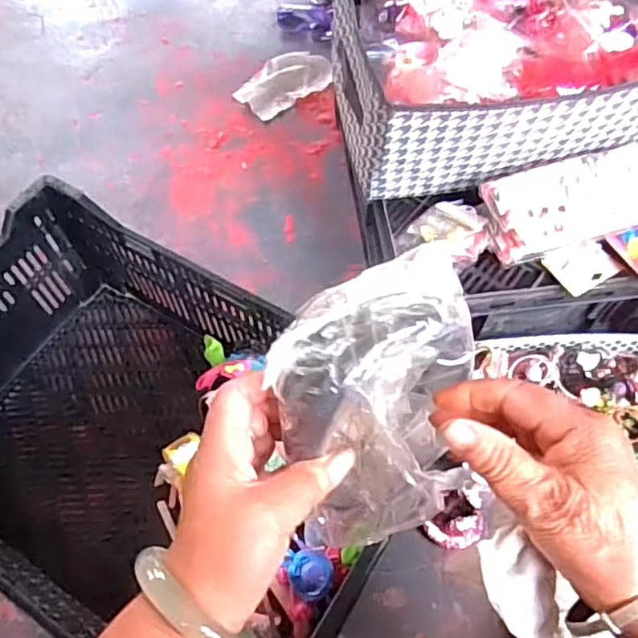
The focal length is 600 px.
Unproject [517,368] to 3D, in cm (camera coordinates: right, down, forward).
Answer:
(25.6, 6.4, 77.9)

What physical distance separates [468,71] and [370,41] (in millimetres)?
171

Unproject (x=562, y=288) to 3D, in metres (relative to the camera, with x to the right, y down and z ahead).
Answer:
(0.295, -0.036, 0.731)

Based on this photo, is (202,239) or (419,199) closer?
(419,199)

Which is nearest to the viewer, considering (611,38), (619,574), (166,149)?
(619,574)

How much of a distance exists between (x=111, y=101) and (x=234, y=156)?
30.6cm

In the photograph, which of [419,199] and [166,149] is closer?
[419,199]

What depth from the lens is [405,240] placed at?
0.772m

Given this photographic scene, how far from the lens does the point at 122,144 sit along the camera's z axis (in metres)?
1.155

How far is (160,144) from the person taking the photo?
115.0 cm

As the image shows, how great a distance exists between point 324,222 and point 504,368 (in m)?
0.420

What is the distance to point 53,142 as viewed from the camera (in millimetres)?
1164

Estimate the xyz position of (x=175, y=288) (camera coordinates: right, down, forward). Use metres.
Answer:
(-0.195, -0.041, 0.821)

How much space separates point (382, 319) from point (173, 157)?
3.027 ft

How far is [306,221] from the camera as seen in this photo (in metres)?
1.053

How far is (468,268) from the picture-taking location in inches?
29.73

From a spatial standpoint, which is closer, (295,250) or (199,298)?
(199,298)

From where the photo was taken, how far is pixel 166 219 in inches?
41.14

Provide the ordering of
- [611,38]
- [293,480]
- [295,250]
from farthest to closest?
[295,250]
[611,38]
[293,480]

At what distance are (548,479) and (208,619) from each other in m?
0.166

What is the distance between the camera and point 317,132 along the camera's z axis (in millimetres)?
1144

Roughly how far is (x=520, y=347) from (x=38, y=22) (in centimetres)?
126.6

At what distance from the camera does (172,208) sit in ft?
3.472
